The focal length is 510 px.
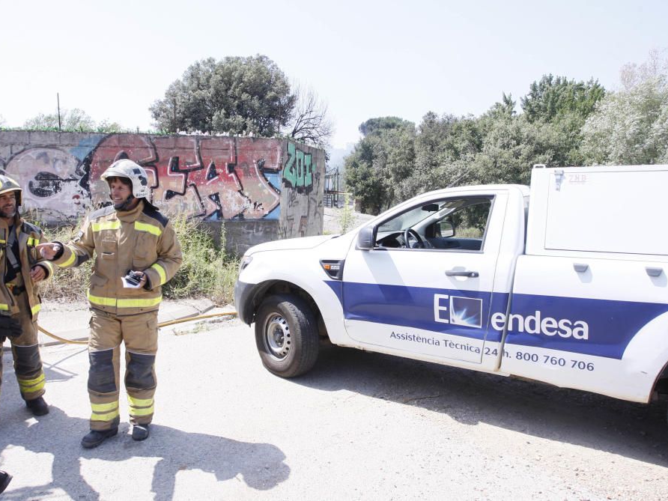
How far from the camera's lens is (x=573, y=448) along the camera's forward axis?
3.68 metres

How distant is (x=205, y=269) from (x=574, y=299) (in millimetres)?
6260

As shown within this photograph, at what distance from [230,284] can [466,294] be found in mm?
5012

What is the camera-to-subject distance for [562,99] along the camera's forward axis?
47315 mm

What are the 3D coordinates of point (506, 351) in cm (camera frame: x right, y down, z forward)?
(125, 73, 375)

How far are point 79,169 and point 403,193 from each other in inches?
1430

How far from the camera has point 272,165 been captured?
1080cm

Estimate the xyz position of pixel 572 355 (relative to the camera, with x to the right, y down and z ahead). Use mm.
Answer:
(1613, 709, 3518)

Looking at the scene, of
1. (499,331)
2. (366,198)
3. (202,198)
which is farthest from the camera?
(366,198)

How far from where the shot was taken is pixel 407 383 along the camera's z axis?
4.86 meters

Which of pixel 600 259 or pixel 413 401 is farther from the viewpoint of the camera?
pixel 413 401

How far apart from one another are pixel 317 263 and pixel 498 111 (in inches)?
1601

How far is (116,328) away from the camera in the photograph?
3520mm

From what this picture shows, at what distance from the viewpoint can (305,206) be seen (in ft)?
41.5

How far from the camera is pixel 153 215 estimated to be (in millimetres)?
3610

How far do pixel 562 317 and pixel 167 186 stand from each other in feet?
26.8

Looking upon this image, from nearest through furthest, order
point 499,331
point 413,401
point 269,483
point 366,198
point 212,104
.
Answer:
1. point 269,483
2. point 499,331
3. point 413,401
4. point 212,104
5. point 366,198

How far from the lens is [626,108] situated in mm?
28352

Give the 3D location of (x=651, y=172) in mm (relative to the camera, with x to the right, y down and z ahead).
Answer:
(2077, -509, 3411)

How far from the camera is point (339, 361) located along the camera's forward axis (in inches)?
214

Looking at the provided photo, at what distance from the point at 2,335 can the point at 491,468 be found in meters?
3.43

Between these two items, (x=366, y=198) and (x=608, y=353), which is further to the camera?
(x=366, y=198)
